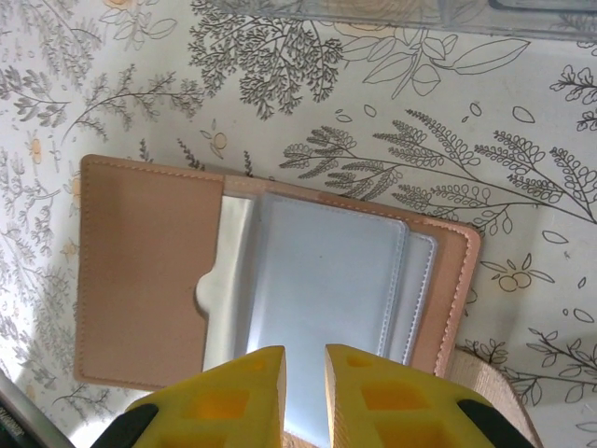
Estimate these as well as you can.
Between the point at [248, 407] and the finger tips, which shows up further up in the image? the finger tips
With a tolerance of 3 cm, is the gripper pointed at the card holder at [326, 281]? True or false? true
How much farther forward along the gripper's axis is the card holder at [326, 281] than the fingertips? 4.9 cm
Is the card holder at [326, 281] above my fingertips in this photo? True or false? true
